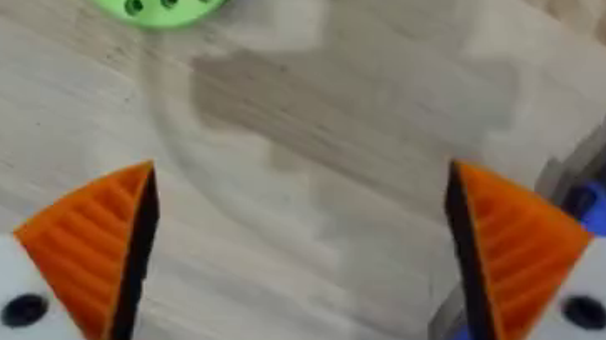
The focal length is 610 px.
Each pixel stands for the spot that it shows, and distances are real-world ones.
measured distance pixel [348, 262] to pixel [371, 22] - 16 centimeters
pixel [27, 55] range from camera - 34 centimeters
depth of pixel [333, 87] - 35 centimeters
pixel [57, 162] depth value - 37 centimeters
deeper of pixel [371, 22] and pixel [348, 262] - pixel [348, 262]
